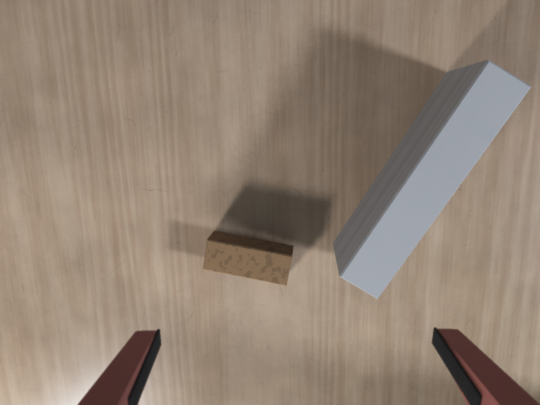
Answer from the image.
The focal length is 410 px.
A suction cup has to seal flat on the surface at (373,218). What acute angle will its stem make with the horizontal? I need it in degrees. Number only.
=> 0
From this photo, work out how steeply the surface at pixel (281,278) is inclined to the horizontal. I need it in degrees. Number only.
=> 0
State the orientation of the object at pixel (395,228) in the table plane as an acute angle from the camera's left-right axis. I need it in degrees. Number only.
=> 60
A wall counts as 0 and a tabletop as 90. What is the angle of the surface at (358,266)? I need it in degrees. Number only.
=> 90
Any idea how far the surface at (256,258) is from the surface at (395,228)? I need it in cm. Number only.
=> 9.4
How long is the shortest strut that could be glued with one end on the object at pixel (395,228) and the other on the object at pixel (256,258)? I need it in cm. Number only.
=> 2.7
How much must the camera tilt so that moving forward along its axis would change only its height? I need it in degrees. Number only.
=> 13
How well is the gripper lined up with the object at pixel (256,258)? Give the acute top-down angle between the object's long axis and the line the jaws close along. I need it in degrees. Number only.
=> 10
